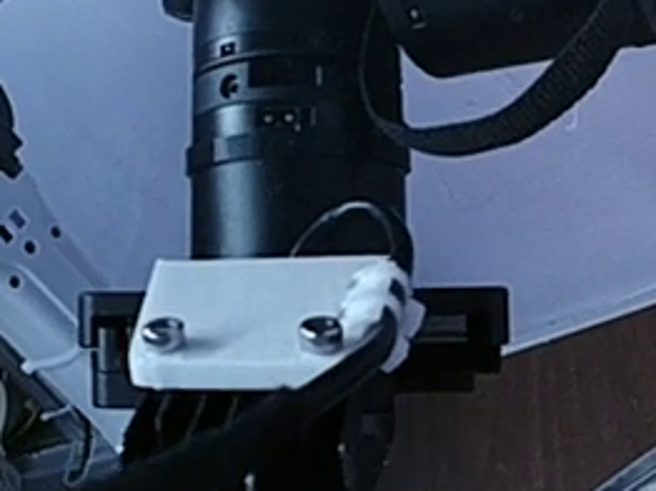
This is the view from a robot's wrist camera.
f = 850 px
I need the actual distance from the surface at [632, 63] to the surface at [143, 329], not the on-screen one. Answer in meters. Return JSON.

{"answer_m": 0.490}

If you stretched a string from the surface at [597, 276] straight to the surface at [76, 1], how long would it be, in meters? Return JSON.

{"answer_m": 0.442}

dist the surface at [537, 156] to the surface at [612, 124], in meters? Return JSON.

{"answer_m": 0.059}

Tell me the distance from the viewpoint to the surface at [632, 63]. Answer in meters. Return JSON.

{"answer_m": 0.543}

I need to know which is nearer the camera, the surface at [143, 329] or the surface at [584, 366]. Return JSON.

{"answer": "surface at [143, 329]"}

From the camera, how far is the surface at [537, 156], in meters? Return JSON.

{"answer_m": 0.592}

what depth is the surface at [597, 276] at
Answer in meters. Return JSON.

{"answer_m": 0.652}

